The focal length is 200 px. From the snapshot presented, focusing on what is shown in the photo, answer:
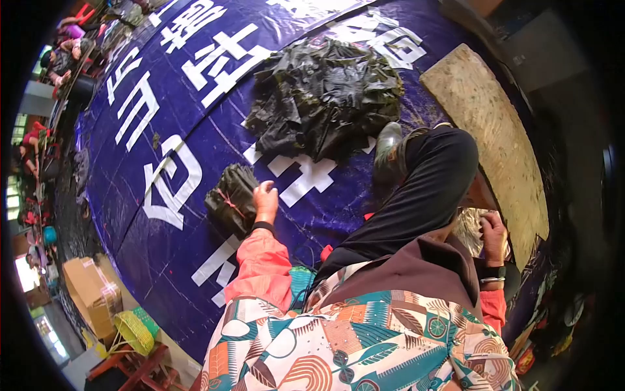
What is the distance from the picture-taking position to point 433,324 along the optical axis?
14.5cm

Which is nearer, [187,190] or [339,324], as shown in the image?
[339,324]

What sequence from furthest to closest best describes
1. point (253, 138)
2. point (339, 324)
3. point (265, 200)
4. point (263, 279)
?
point (253, 138)
point (265, 200)
point (263, 279)
point (339, 324)

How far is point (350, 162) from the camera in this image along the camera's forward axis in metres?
0.729

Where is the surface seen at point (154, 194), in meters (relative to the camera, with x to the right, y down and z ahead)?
(-0.777, -0.005, 0.749)

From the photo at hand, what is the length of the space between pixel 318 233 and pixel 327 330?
59.6 cm

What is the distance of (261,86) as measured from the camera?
721 mm

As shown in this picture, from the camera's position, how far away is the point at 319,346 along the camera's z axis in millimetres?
132

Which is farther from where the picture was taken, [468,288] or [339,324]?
[468,288]

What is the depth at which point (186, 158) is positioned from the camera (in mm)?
733

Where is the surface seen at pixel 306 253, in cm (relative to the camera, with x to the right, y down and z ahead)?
(-2.7, 22.1, 74.3)

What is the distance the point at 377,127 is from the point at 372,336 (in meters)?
0.701

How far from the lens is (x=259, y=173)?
741mm

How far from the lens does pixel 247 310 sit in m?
0.210

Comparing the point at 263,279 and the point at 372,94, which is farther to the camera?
the point at 372,94

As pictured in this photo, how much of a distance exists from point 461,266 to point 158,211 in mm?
1102

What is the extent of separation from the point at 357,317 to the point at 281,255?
0.274 metres

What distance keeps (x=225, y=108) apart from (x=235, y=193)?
1.274ft

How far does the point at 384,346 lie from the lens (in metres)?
0.129

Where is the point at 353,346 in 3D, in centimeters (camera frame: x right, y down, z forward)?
(3.3, 12.3, 12.7)

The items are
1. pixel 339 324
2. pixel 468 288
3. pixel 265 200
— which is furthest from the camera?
pixel 265 200

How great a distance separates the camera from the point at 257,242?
415 millimetres

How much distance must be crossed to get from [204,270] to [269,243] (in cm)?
56.3
